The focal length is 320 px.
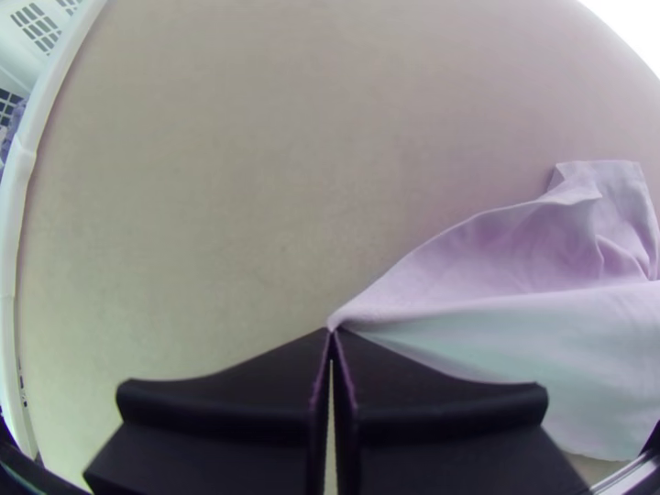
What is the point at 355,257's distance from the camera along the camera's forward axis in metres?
0.165

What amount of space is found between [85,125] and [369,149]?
184 mm

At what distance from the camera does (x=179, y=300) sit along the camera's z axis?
15.6cm

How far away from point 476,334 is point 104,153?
9.83 inches

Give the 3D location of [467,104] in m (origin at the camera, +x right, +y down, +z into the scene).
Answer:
(0.088, -0.091, 0.173)

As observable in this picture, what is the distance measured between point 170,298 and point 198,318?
0.75 inches

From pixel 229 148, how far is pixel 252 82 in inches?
1.67

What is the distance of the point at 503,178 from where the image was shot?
0.574 ft

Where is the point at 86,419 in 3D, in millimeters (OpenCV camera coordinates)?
(-170, 119, 146)

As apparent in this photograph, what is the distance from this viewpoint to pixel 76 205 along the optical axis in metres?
0.149

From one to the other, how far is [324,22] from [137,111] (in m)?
0.129

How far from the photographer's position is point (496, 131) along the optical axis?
0.574ft

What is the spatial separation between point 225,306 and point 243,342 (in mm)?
21

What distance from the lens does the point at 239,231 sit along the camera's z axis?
0.524 ft

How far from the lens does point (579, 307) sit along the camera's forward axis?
175mm

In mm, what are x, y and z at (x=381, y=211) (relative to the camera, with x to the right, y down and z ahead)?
(28, -19, 167)

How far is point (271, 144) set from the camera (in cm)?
16.1

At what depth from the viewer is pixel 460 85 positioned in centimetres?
17.3
